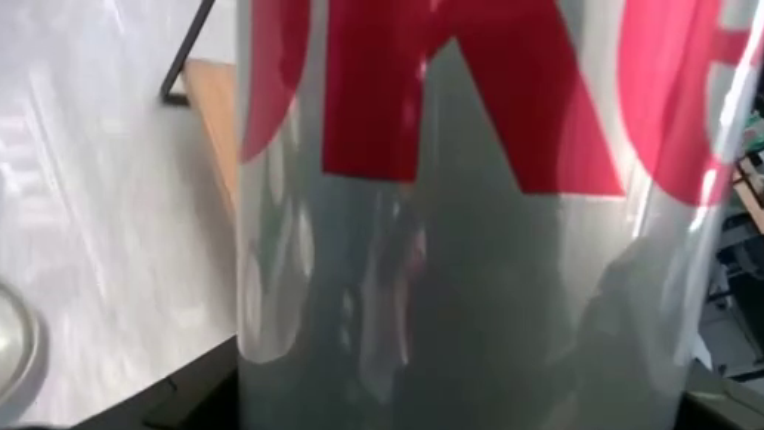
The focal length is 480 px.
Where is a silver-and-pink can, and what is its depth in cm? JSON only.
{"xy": [489, 141], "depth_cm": 5.5}
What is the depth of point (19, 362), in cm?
25.6
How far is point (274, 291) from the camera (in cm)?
6.4
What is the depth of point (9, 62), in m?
0.32
